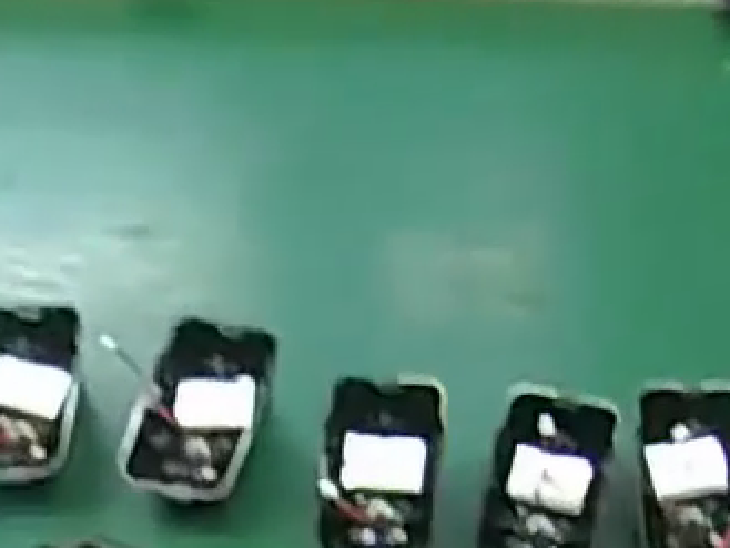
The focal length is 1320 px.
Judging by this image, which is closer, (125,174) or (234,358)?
(234,358)

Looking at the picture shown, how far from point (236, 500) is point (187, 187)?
324 millimetres

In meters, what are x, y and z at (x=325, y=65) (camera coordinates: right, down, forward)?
(-0.022, -0.118, 0.762)

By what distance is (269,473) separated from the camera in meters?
0.505

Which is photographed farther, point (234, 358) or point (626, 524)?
point (234, 358)

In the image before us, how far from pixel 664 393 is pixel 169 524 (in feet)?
0.624

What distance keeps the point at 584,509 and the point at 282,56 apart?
0.383 meters

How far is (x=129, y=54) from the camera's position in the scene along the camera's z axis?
77.8 centimetres

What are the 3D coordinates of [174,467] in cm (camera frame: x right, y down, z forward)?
(-7.1, 7.2, 50.6)

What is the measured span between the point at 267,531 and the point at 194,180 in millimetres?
340

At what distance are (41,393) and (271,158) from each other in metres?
0.289

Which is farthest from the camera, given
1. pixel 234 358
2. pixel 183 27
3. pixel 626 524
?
pixel 183 27

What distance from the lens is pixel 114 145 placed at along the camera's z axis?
31.20 inches

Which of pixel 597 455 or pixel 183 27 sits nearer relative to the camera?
pixel 597 455

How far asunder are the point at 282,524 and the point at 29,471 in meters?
0.096

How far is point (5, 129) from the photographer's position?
2.606 ft

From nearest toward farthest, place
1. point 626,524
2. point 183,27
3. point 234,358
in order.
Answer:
point 626,524 < point 234,358 < point 183,27

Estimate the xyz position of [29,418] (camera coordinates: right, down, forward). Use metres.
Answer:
(-0.125, 0.054, 0.513)

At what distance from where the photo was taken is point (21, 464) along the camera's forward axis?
1.662 feet

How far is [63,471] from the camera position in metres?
0.516

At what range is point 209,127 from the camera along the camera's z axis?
78.3 cm

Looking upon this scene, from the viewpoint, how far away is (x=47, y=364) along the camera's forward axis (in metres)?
0.526

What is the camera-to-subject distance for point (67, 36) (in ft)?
2.542
